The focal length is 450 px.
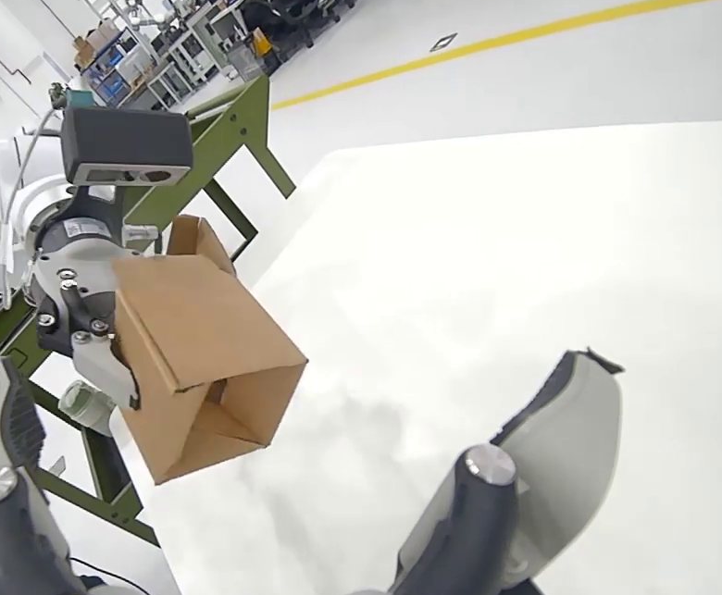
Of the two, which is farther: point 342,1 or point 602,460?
point 342,1

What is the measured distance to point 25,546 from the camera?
0.054 metres

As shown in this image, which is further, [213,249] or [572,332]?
[572,332]

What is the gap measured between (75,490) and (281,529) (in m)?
0.483

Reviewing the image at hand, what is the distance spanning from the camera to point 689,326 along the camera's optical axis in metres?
0.323

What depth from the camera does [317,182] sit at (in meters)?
0.749

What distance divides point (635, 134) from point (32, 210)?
1.697ft

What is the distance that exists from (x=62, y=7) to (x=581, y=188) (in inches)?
234.70

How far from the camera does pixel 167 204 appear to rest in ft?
2.071

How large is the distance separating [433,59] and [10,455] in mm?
3038

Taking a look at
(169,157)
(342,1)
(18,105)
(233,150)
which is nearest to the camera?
(169,157)

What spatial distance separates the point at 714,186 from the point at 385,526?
13.97 inches

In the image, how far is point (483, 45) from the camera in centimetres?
249.1

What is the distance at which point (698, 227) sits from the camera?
0.365 meters

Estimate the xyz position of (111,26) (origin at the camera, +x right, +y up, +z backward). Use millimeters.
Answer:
(-2875, 3200, -4736)

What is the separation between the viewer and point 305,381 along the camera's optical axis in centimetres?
46.6

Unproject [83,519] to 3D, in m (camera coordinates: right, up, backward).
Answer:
(-1.041, -0.845, -1.413)

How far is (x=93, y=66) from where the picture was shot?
474.6cm

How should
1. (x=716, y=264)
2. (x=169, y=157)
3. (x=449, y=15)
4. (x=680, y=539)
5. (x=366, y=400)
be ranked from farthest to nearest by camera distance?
(x=449, y=15)
(x=366, y=400)
(x=716, y=264)
(x=680, y=539)
(x=169, y=157)

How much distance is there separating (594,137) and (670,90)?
139.1cm

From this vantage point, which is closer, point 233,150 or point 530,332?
point 530,332

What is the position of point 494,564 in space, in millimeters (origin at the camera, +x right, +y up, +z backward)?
(19, -39, -65)

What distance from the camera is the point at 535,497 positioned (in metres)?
0.077
